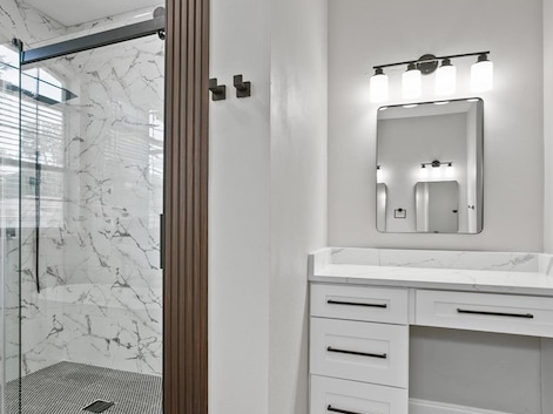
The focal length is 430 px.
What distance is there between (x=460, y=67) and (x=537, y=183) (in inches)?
29.2

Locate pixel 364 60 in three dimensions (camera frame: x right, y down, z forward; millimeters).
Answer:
(515, -867, 2554)

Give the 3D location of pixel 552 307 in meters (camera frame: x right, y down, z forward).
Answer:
(1.10, 0.40, 1.79)

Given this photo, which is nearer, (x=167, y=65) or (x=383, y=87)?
(x=167, y=65)

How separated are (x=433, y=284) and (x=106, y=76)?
188cm

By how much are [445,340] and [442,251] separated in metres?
0.48

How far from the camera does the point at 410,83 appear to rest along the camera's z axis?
95.0 inches

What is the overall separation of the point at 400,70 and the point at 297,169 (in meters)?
1.07

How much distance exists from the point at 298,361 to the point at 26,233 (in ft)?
4.70

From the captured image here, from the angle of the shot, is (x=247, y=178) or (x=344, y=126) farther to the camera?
(x=344, y=126)

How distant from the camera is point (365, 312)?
1948mm

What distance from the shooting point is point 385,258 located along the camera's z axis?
8.16ft

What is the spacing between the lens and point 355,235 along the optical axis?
257cm

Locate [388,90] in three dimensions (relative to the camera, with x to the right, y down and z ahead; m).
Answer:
(0.64, -0.67, 2.51)

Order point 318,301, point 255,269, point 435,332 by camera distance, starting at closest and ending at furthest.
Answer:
point 255,269 < point 318,301 < point 435,332

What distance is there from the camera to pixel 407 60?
250 cm

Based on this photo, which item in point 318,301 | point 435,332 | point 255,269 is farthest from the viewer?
point 435,332

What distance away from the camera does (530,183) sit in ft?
7.61

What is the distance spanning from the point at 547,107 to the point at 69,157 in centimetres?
246

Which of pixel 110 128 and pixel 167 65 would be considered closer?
pixel 167 65

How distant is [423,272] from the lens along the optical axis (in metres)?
2.20

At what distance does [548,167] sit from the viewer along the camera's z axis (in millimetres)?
2216

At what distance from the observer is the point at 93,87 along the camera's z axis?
219 centimetres
